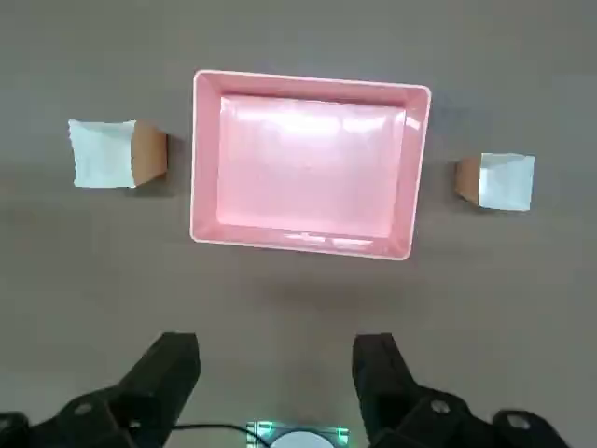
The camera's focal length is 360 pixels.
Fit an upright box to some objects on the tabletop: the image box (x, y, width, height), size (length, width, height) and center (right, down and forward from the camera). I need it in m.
1. pink plastic tray: [190, 71, 241, 188], [0.326, 0.245, 0.085], [0.012, -0.088, 0.558] m

